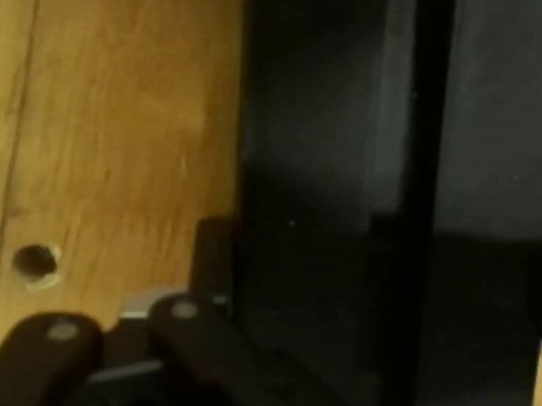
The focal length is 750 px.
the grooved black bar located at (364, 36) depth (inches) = 5.4
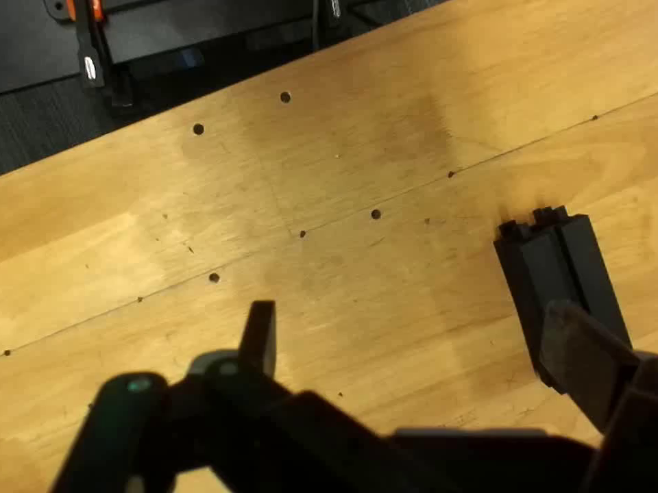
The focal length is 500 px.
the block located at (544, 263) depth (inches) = 17.5
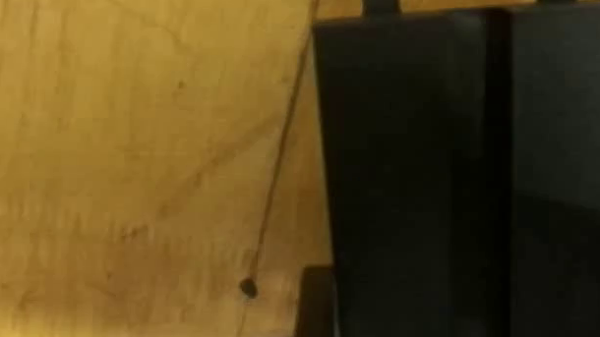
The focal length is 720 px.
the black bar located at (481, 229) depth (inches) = 6.0
